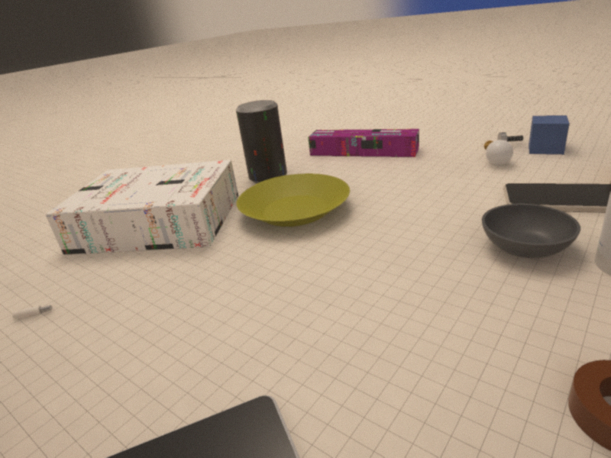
> Distance of pixel (129, 195) from the lens? I need it in centimeters.
Around 54.6 cm
> Given the bowl at pixel (530, 229) and the box at pixel (364, 143), return the one farther from the camera.
The box
> Depth of pixel (593, 42) from the viewer? I need it in centimeters.
Around 157.7 cm
> Pixel (604, 309) closer than pixel (559, 200)?
Yes
> Who's farther from the camera here, pixel (535, 230) or pixel (547, 182)?
Pixel (547, 182)
> What is the distance between the camera and the plate at pixel (293, 198)? I need it in centimeters.
Around 61.6 cm
> Estimate the camera's range to pixel (91, 201). I need it in centimeters.
Around 54.3 cm
